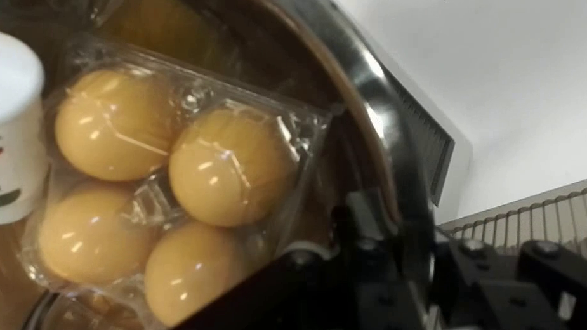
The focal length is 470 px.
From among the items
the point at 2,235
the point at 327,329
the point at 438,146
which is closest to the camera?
the point at 327,329

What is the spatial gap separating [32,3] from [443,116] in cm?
69.2

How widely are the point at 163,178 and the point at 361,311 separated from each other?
0.117 metres

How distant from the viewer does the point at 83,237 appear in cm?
18.1

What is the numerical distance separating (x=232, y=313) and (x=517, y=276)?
0.238ft

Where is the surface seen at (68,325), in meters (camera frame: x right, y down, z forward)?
(-0.104, 0.075, 0.212)

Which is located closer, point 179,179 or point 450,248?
point 450,248

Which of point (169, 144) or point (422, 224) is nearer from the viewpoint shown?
point (422, 224)

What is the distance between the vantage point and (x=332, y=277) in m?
0.122

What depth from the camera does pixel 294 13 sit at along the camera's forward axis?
138 mm

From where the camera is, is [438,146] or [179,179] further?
[438,146]

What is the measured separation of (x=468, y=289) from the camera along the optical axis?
0.106 metres

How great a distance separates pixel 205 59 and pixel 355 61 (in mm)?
68

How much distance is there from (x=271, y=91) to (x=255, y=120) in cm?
1.4

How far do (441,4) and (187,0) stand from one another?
2.070ft

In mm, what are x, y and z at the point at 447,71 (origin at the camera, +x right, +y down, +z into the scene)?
(246, -149, 751)

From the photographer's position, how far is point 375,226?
0.466ft

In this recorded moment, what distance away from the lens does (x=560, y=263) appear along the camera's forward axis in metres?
0.119

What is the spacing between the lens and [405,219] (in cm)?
13.6

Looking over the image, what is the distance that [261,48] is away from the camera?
170 millimetres

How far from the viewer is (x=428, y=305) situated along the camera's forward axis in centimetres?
11.9

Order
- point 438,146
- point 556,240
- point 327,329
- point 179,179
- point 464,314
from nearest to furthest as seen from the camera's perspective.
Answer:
point 464,314
point 327,329
point 179,179
point 556,240
point 438,146

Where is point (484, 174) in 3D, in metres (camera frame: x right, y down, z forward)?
(0.325, 0.016, 0.798)
